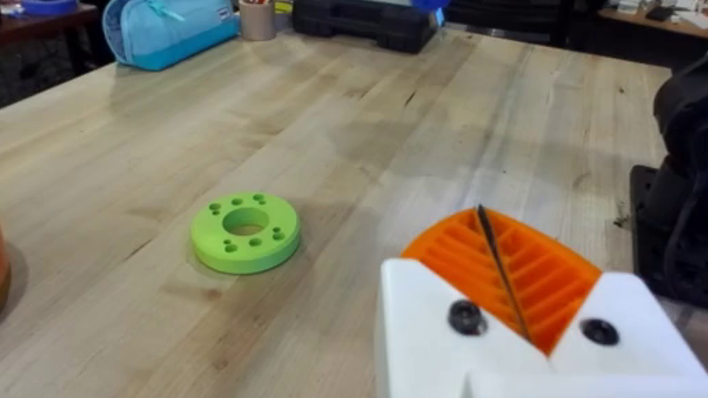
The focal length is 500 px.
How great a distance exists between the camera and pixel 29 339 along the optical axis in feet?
1.105

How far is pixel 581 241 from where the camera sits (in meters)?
0.447

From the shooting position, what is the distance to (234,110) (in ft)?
2.047

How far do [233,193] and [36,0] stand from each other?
42.31 inches

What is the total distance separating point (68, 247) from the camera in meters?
0.412

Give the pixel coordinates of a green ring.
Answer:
(245, 234)

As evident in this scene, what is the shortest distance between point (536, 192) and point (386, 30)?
1.426ft

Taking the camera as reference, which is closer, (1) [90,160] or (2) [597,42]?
(1) [90,160]

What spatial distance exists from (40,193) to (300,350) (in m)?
0.305

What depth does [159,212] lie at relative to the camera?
1.483ft

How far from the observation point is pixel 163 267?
0.398m

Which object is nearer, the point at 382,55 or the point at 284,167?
the point at 284,167

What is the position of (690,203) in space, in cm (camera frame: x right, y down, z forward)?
(25.5, 0.3, 37.7)

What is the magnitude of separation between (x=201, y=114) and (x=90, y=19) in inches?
33.95

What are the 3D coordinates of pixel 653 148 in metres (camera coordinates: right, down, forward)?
(0.357, -0.061, 0.594)

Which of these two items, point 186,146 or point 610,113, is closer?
point 186,146

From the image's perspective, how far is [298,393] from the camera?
0.314m

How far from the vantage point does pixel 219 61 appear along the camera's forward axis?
0.752 m
